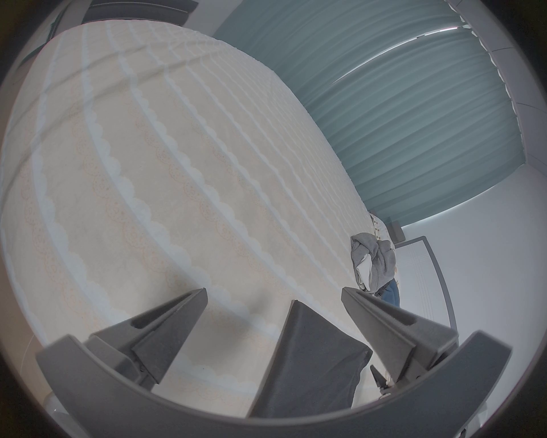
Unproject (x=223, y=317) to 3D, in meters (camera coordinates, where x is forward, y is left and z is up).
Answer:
(0.129, 0.049, -0.099)

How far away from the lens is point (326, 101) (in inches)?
44.13

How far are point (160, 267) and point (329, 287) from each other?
0.306m

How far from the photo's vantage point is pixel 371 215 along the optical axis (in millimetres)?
1246

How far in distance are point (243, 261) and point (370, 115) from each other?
5.269 feet

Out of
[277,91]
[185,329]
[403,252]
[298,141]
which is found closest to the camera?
[185,329]

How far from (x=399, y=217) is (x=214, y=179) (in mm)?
1963

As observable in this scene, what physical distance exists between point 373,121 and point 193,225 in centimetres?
161.9

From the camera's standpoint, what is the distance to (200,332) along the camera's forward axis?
0.354 ft

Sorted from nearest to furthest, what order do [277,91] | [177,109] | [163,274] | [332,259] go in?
[163,274], [177,109], [332,259], [277,91]

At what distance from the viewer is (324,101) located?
1128 mm

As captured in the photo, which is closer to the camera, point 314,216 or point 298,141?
point 314,216

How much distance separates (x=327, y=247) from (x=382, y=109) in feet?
4.855

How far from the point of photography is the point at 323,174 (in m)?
0.543

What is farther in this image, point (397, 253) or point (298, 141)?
point (397, 253)

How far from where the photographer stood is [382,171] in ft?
4.049

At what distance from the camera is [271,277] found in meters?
0.193

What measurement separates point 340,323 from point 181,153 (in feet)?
1.419

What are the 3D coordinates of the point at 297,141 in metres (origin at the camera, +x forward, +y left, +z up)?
(0.477, -0.089, 0.272)

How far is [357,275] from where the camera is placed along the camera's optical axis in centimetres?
42.6

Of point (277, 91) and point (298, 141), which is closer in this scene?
point (298, 141)

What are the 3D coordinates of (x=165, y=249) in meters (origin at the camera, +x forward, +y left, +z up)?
(0.116, 0.097, -0.027)

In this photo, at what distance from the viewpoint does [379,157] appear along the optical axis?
3.869ft
